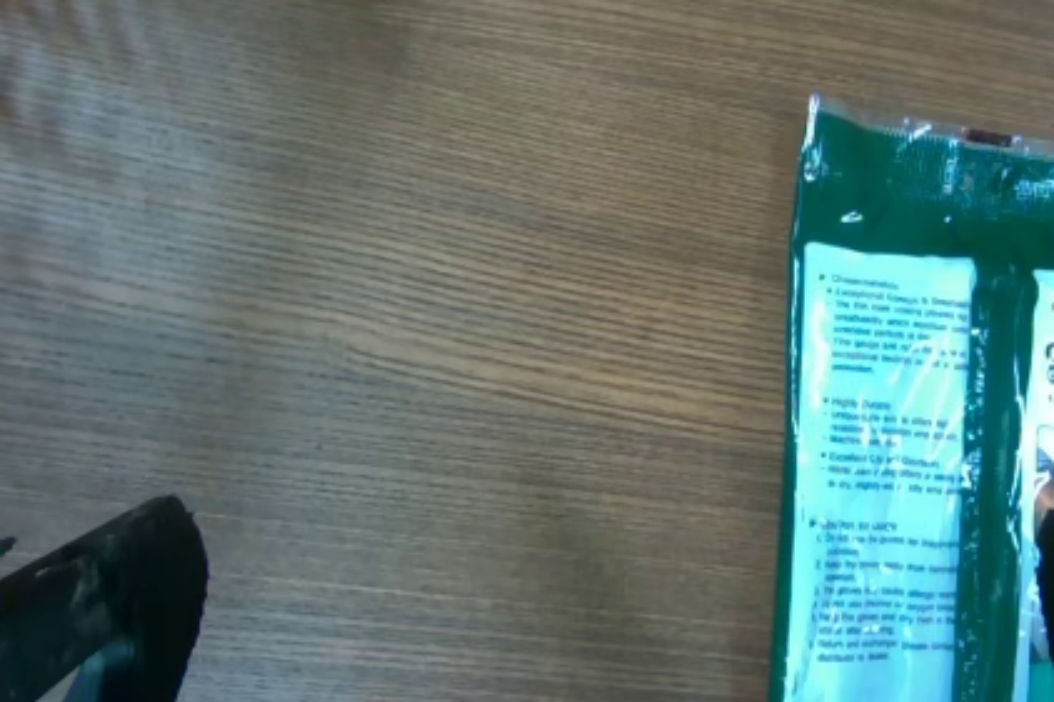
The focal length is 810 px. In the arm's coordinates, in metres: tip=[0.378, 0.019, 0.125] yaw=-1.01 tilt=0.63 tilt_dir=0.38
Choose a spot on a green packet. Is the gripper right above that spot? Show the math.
Green packet: at (992, 353)
Going straight down, the gripper lands at: (560, 453)
Error right in the picture: about 0.125 m
Error up in the picture: about 0.030 m
Picture right, in the arm's axes = (cos(yaw), sin(yaw)) = (cos(-1.01), sin(-1.01)) = (0.532, -0.847)
Picture up, in the arm's axes = (-sin(yaw), cos(yaw)) = (0.847, 0.532)
Move = error right * picture right + error up * picture up = 0.125 * (0.532, -0.847) + 0.030 * (0.847, 0.532) = (0.092, -0.090) m
Target = tip + move = (0.378, 0.019) + (0.092, -0.090) = (0.470, -0.071) m
Length of the move = sqrt(0.092^2 + (-0.090)^2) = 0.129 m
Lined up (within 0.02 m)? 0.129 >= 0.02, so no
